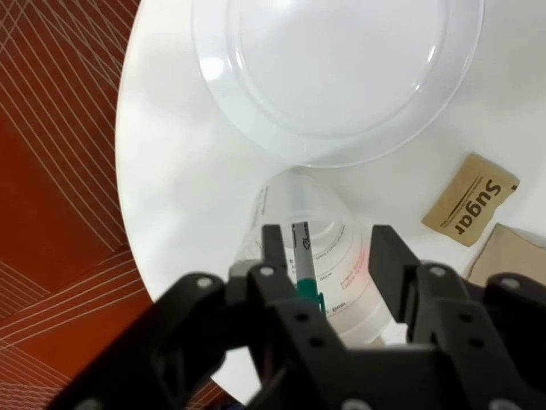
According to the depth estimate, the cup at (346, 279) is 0.29 metres from the camera.
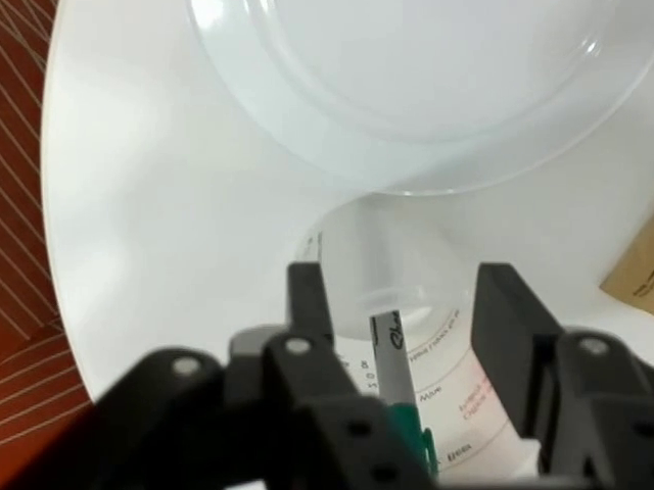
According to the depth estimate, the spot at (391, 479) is 0.09 metres from the camera.
